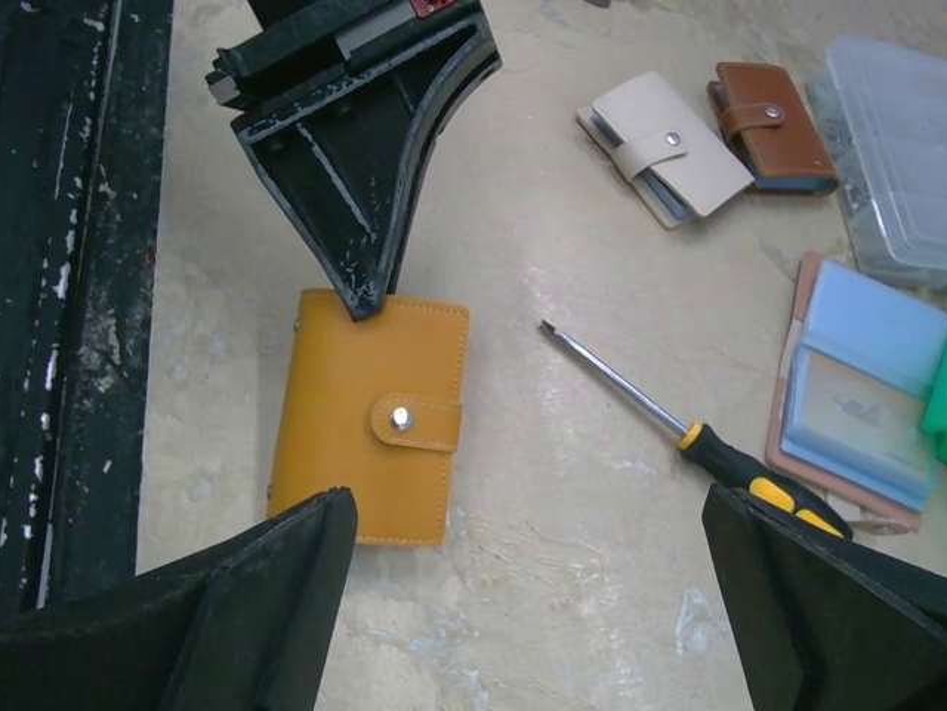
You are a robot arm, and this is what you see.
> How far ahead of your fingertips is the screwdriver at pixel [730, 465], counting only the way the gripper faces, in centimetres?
10.9
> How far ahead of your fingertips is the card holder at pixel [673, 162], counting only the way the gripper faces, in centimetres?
29.3
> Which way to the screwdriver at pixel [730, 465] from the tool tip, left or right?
right
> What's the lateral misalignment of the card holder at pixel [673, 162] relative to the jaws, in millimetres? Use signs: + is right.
+88
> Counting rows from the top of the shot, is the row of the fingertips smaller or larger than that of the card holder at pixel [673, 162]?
larger
